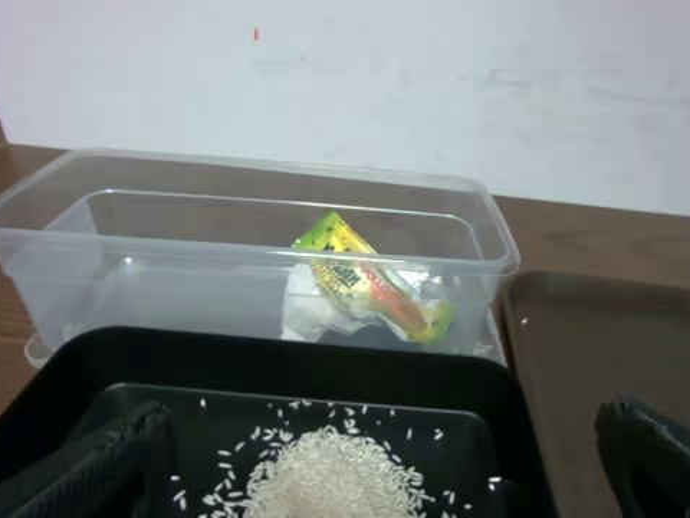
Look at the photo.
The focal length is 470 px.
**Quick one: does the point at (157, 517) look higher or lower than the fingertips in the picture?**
In the picture, the point at (157, 517) appears lower than the fingertips.

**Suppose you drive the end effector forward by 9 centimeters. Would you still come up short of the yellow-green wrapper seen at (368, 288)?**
yes

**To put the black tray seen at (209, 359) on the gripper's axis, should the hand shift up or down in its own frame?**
In the gripper's own frame, pointing straight at the black tray seen at (209, 359) requires the gripper to move down.

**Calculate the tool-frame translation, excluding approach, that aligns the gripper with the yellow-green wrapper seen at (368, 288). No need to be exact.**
The alignment correction needed for the yellow-green wrapper seen at (368, 288) in gripper coordinates is 1 centimeter to the left and 7 centimeters down.

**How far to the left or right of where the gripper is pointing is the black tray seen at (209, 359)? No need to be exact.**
Relative to the jaws, the side-to-side position of the black tray seen at (209, 359) is 11 centimeters to the left.

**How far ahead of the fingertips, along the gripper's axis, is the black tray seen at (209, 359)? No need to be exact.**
The forward offset of the black tray seen at (209, 359) from the gripper's fingertips along the tool axis is 16 centimeters.

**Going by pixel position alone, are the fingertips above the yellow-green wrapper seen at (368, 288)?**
No.

